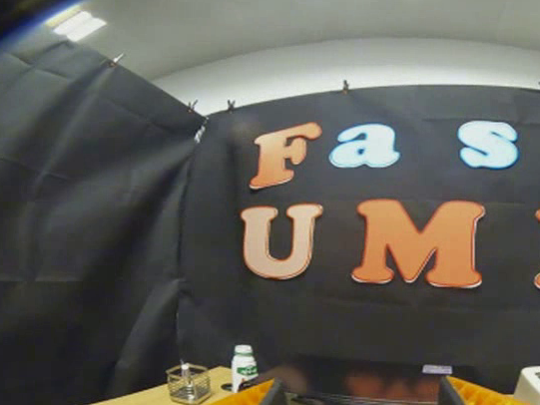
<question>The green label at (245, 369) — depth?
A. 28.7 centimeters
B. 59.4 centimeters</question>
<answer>B.</answer>
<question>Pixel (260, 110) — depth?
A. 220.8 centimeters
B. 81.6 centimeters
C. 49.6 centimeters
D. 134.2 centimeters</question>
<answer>D.</answer>
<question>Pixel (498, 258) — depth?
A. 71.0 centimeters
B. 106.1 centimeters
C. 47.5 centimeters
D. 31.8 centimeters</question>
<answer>A.</answer>
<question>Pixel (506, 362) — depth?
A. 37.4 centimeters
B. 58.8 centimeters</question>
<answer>B.</answer>
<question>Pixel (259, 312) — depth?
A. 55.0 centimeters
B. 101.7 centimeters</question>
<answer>B.</answer>
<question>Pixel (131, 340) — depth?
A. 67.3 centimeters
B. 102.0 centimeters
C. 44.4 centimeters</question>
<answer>B.</answer>
